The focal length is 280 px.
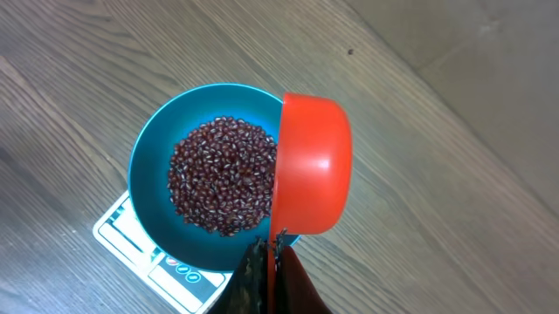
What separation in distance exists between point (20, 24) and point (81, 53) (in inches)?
2.91

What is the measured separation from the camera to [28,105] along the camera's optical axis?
32.2cm

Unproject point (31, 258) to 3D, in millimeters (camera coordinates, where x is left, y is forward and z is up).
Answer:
(267, 305, -112)

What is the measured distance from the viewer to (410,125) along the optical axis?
1.294 feet

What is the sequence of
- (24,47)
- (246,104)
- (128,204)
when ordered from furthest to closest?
(24,47), (128,204), (246,104)

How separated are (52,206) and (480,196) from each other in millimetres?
546

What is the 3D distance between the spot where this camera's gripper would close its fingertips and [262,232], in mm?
210

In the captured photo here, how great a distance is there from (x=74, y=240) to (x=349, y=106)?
1.210 ft

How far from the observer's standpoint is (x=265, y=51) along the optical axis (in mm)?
375

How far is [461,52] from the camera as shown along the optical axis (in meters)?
0.335

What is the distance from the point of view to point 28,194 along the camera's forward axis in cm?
31.1

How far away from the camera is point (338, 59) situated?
39.0 centimetres

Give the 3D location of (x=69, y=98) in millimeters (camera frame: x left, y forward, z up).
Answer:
(244, 330, 67)

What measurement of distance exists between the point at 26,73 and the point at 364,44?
0.425 m

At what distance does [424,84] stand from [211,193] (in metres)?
0.333

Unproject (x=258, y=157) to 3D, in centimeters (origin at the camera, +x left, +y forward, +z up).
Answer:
(1.9, 30.0, -0.2)

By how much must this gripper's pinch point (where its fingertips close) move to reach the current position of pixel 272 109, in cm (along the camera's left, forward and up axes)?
(0.4, 18.5, 8.0)

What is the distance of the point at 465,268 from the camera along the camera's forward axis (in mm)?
381

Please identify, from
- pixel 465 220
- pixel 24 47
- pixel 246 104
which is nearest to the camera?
pixel 246 104

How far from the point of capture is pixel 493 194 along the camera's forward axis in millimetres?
402

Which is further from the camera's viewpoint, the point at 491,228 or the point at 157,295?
the point at 491,228

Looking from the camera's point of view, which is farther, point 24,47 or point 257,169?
point 24,47

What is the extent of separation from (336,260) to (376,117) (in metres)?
0.197

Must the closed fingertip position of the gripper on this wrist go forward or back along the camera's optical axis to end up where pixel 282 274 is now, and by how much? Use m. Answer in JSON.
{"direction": "back", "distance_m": 0.023}

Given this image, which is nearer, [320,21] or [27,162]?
[27,162]

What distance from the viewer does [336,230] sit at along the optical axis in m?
0.360

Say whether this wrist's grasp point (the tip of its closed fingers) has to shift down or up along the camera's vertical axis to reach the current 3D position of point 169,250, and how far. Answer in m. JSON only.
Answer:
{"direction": "down", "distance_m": 0.045}
